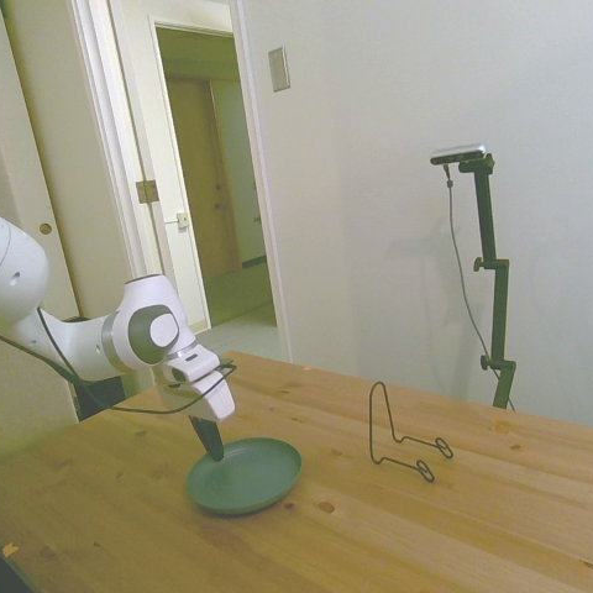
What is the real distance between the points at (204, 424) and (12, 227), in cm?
45.4
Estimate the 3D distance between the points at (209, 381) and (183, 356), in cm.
6.4
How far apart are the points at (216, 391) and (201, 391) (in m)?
0.024
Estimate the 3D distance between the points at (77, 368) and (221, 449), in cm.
29.5
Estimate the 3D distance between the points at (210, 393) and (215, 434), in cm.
12.9
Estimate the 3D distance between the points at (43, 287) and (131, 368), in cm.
20.3
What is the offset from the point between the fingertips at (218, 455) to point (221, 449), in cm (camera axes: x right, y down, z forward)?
0.8, -1.3, -0.6
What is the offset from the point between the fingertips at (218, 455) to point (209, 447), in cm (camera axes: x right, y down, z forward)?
-1.3, -1.8, -1.4
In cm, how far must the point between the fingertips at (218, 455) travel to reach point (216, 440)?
3.6
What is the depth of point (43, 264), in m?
0.555
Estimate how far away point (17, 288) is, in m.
0.524
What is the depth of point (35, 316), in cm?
66.7
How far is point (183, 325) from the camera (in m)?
0.811
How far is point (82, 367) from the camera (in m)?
0.722
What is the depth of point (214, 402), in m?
0.772
